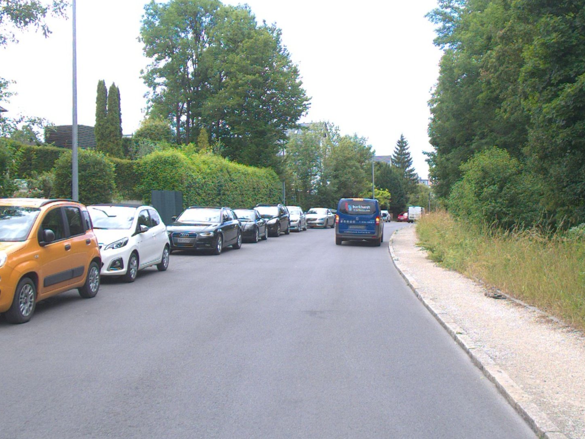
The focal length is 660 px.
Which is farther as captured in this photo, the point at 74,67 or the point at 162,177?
the point at 162,177

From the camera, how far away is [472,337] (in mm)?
7314

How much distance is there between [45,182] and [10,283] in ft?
59.3

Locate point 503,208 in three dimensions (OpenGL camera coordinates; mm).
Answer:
(6972, 349, -21383)

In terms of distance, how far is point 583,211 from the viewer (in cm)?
1645

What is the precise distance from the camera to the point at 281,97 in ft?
165

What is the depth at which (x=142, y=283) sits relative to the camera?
42.3 feet

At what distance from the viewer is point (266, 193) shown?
4368cm

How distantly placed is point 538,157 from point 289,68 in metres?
34.2

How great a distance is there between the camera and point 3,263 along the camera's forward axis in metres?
8.17

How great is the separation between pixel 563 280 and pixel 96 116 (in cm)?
2837

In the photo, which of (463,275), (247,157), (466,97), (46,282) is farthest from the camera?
(247,157)

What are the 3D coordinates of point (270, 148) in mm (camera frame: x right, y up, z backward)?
(-1569, 4956, -47922)

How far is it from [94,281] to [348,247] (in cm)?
1586

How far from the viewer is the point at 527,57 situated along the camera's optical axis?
16.5 metres

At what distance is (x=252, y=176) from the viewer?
136 ft

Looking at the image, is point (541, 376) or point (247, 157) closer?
point (541, 376)

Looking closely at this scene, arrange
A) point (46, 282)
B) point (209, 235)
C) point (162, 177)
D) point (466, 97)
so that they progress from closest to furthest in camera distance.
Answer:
1. point (46, 282)
2. point (209, 235)
3. point (162, 177)
4. point (466, 97)

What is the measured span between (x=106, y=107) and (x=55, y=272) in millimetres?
25100

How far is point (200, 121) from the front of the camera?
49917 mm

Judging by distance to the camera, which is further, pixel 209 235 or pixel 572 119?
pixel 209 235

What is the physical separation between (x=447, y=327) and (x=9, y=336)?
531cm

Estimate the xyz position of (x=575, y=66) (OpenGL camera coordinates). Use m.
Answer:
(7.12, 3.66, -16.09)
